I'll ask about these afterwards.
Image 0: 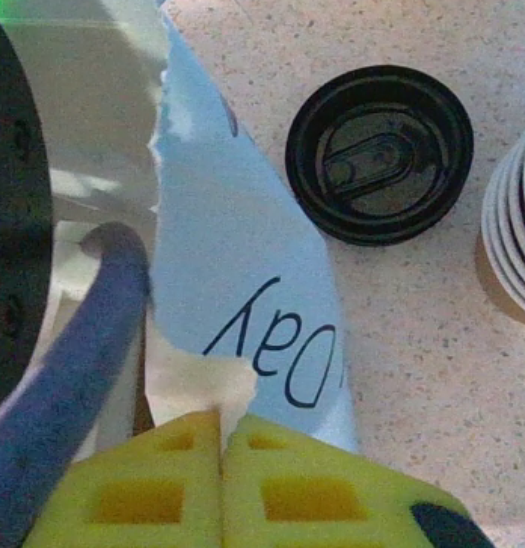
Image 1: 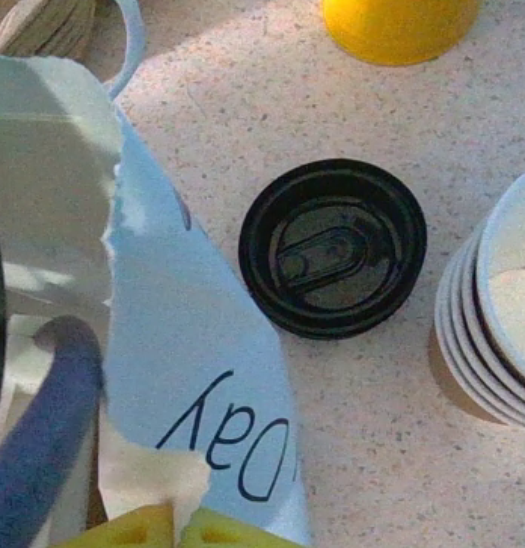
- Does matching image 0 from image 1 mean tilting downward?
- yes
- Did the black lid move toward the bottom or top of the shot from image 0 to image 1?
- bottom
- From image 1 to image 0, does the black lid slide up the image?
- yes
